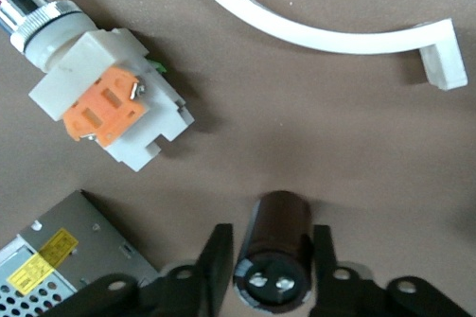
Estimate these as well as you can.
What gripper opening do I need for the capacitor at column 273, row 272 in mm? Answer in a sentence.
The capacitor at column 273, row 272 has a width of 27mm.
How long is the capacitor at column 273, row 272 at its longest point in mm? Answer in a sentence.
The longest visible dimension of the capacitor at column 273, row 272 is 52mm.
